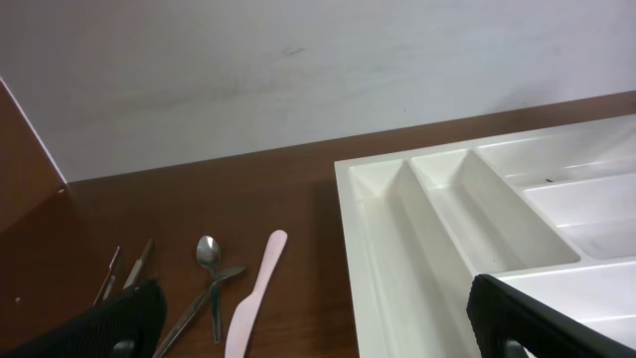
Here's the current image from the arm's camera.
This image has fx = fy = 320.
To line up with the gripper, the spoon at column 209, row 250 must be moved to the right in this image.
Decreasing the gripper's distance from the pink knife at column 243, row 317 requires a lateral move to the left.
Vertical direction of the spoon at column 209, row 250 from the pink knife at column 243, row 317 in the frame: up
